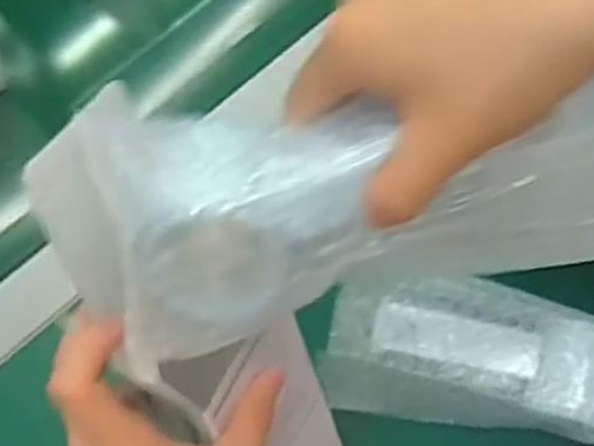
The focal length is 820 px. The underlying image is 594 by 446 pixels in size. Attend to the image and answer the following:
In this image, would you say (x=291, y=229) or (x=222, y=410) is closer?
(x=291, y=229)

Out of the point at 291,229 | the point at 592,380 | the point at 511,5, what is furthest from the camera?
the point at 592,380

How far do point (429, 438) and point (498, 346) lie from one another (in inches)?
3.22

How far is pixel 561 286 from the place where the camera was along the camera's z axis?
0.55m

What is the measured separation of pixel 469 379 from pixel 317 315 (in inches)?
3.88

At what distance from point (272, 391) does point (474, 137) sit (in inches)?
6.45

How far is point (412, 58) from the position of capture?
0.23m

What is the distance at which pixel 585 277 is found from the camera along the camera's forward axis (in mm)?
539

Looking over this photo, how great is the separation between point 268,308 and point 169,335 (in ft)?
0.12

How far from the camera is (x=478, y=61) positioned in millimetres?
227

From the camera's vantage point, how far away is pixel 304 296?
297 mm

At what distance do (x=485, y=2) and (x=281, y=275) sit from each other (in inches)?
4.58

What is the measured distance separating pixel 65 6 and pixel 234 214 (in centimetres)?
51.2

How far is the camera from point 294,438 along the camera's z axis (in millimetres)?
413

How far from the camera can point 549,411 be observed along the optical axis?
0.46m

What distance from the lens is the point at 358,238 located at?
28.0 centimetres

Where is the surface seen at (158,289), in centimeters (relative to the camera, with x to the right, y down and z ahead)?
(-4.8, 2.3, 28.9)

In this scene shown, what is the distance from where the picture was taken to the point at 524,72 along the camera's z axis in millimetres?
223

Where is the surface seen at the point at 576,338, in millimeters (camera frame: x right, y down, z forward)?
(162, 67, 467)

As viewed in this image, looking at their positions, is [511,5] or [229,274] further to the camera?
[229,274]

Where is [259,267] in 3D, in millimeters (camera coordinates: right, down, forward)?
(-13, 15, 286)

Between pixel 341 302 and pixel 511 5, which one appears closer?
pixel 511 5

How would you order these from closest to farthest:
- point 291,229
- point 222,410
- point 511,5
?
point 511,5 → point 291,229 → point 222,410
